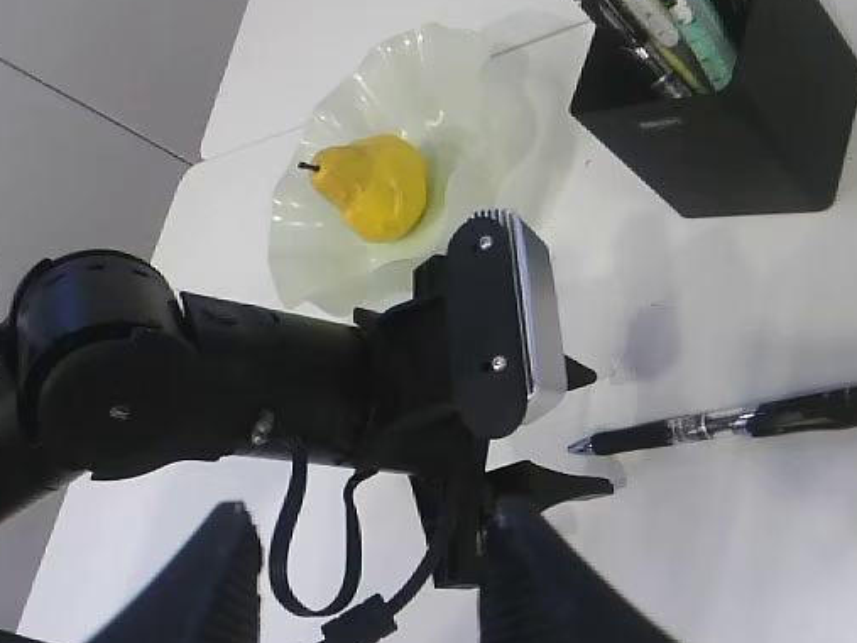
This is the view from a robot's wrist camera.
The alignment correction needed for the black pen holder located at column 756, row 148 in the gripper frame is 16.4 centimeters to the right and 0.7 centimeters up.
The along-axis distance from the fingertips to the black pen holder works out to 23.8 centimeters.
